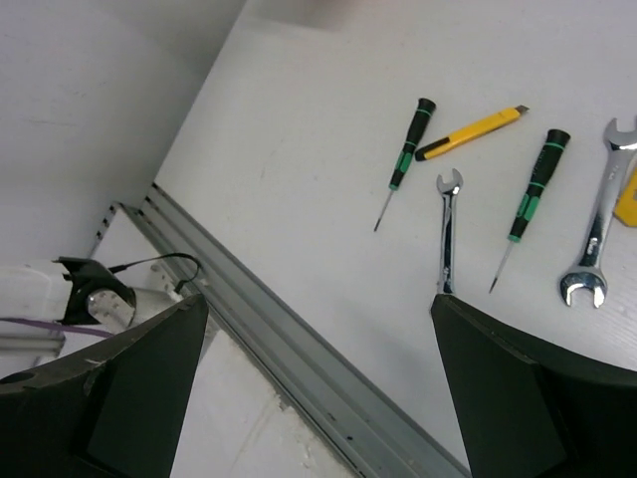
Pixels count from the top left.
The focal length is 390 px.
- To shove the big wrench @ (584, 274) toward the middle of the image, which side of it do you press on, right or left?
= right
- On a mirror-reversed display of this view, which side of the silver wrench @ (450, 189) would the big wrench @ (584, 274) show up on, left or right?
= left
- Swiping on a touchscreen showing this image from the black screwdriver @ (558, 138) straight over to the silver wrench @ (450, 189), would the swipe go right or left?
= left
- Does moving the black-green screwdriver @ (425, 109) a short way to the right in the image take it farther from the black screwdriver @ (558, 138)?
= no
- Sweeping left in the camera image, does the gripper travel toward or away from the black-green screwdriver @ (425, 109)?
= away from
